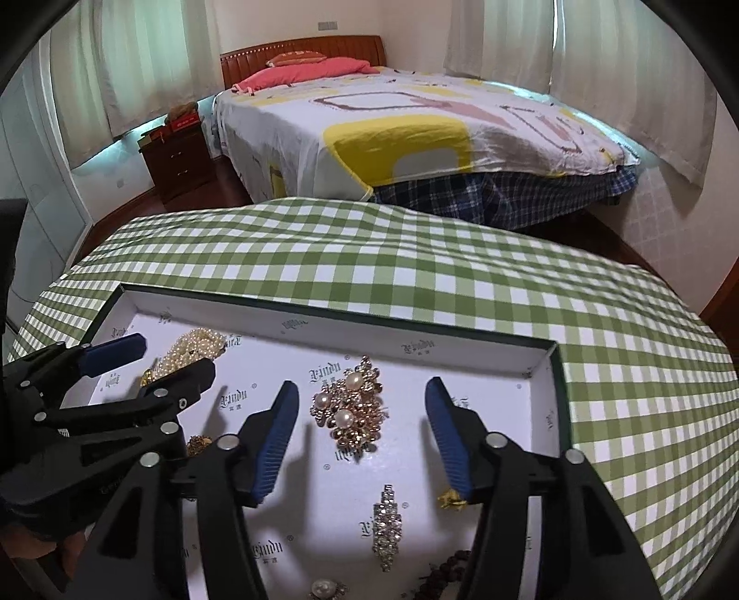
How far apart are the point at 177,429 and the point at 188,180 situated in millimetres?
2090

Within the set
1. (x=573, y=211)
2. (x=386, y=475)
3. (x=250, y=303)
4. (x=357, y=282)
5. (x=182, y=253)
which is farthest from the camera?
(x=573, y=211)

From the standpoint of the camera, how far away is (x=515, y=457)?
6.5cm

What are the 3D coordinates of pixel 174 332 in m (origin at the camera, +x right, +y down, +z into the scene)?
(-0.145, 0.012, 0.188)

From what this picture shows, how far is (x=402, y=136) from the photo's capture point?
297 mm

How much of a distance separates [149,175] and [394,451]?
251.5cm

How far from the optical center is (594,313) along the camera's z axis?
17.0cm

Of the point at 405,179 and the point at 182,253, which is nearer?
the point at 182,253

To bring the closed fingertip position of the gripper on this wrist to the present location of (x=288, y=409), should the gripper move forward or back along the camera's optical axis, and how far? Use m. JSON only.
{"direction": "back", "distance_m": 0.026}

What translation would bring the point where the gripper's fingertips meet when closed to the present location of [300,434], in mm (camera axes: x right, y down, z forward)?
(-33, 26, 11)

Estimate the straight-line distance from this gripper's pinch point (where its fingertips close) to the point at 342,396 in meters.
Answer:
0.01

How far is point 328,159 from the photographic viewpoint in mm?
281

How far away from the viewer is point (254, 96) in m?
0.95

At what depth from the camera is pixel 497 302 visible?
0.18m

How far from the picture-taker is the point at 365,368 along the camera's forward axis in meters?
0.15

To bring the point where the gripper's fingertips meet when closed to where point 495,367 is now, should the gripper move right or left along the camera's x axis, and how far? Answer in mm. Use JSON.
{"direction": "right", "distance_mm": 78}

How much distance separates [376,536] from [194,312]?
0.18m

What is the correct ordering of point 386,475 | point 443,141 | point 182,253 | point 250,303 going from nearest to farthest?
point 386,475 < point 250,303 < point 182,253 < point 443,141

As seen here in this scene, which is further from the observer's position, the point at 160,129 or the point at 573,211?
the point at 160,129

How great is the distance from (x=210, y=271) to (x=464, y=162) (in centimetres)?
36.1

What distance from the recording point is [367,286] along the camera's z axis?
192 millimetres

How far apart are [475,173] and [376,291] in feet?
1.02

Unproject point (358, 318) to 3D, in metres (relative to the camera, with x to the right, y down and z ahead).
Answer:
(0.000, 0.001, 0.149)

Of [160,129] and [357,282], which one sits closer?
[357,282]

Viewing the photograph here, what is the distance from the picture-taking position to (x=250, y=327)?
0.573 ft

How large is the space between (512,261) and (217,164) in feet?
7.51

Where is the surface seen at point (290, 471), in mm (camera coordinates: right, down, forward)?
(-36, 80, 128)
